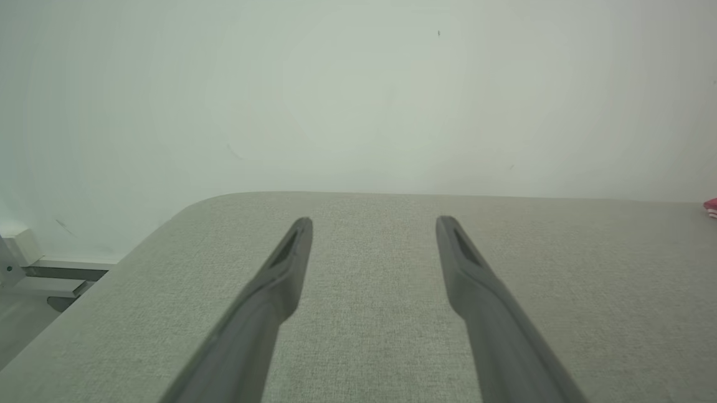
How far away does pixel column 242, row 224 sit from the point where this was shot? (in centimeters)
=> 41.0 centimeters
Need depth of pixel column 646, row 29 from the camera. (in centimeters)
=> 50.1 centimeters
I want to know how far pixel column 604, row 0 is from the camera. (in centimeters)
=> 48.5 centimeters
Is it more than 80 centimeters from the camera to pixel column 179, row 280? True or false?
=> false
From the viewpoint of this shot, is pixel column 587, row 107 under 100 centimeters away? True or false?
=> true
